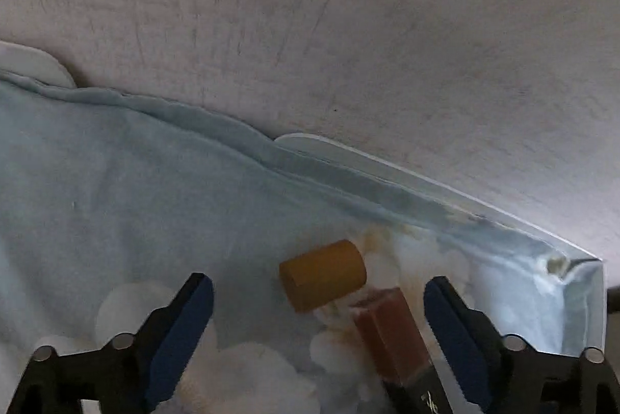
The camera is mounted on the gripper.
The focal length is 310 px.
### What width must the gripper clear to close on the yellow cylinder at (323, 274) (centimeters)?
Somewhere near 2.3cm.

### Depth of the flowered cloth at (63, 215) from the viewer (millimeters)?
The camera is 105mm from the flowered cloth at (63, 215).

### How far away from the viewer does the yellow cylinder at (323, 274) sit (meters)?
It's about 0.122m away.

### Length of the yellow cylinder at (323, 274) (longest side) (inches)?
1.4in, roughly.

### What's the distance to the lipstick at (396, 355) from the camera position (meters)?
I'd estimate 0.116m.

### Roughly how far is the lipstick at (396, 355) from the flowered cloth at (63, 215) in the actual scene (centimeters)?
Roughly 15.6cm.

